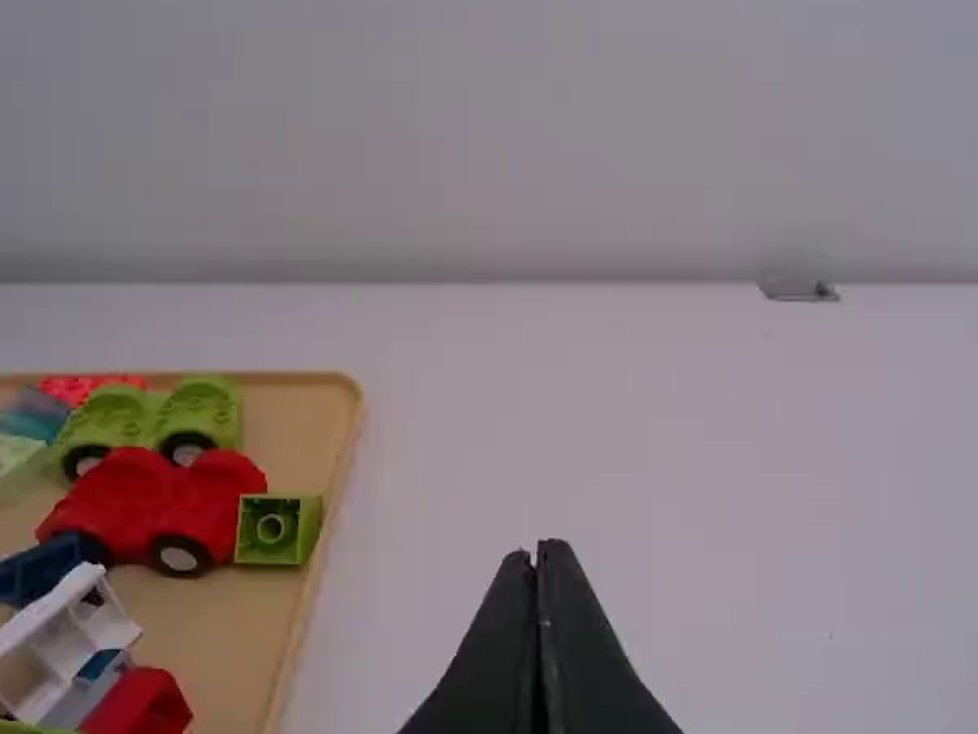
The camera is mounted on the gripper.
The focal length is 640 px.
To grab the red block @ (147, 702), do I steer left or right? Answer in JSON.
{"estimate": "left"}
left or right of the gripper, the car @ (160, 514)? Answer in JSON.
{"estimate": "left"}
How far does the camera sit from the car @ (160, 514), in centimeters? Answer in JSON.
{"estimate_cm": 30.1}
